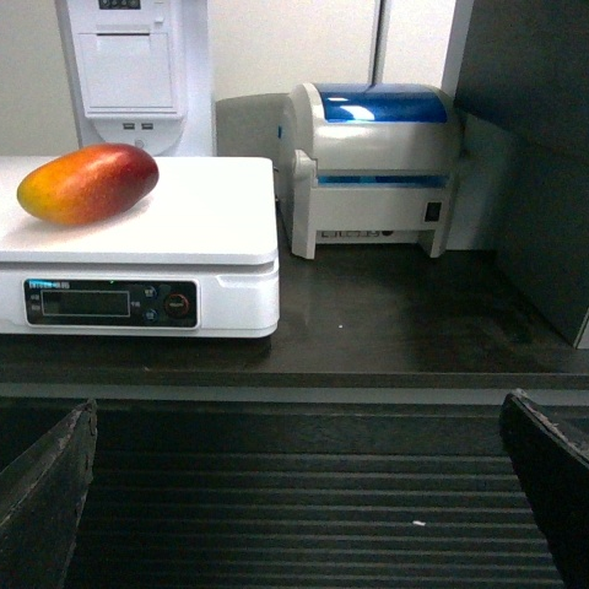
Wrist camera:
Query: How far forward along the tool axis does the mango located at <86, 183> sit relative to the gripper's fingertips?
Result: Estimated 12 in.
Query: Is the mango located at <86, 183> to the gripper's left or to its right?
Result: Left, no doubt.
